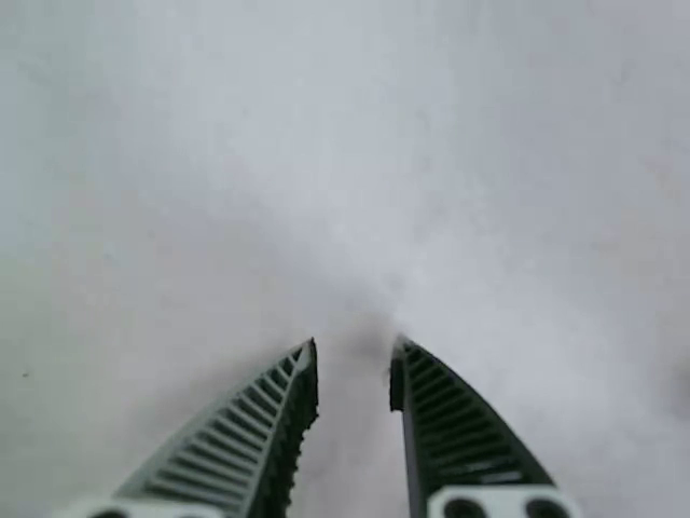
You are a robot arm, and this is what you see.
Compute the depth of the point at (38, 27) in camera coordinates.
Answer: Roughly 0.133 m from the viewpoint.
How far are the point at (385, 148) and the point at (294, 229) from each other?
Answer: Best guess: 0.034 m.
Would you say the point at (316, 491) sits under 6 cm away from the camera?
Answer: No
